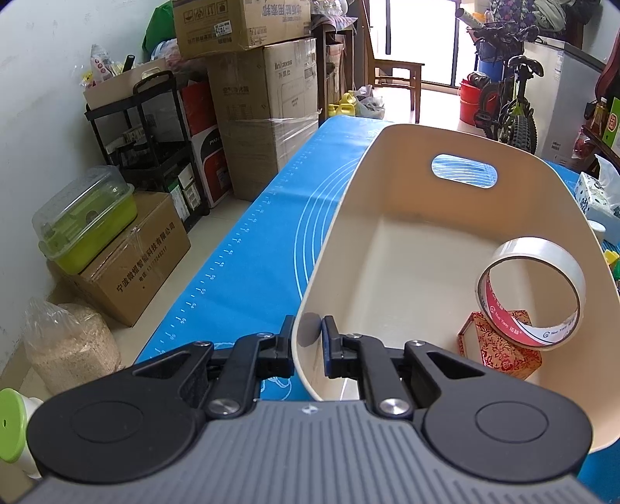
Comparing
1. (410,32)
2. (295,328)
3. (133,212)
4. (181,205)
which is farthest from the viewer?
(410,32)

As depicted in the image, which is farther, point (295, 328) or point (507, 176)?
point (507, 176)

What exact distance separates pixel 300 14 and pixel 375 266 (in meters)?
1.004

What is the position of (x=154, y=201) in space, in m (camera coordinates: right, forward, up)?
(-0.498, 0.801, 0.161)

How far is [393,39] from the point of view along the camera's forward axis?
224.6 cm

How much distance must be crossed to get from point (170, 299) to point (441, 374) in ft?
2.942

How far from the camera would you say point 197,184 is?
1.020m

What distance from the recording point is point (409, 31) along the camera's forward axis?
2.139m

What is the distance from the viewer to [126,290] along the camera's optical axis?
70.4 cm

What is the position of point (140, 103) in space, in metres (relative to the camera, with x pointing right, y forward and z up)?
(-0.491, 0.637, 0.424)

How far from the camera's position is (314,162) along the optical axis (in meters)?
0.450

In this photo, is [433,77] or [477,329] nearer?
[477,329]

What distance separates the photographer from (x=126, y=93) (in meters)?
0.605

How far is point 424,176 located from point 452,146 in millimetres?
48

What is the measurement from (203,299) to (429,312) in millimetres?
215

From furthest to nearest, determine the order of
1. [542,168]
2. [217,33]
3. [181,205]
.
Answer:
[181,205] > [217,33] > [542,168]

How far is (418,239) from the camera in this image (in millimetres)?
308

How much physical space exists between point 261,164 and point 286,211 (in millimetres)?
701

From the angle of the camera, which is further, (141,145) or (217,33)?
(141,145)

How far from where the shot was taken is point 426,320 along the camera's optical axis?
0.239 m

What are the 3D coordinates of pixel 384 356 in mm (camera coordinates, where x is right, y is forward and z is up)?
(22, 84, -32)

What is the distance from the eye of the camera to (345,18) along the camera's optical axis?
1.120 m

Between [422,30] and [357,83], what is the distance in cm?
138.6
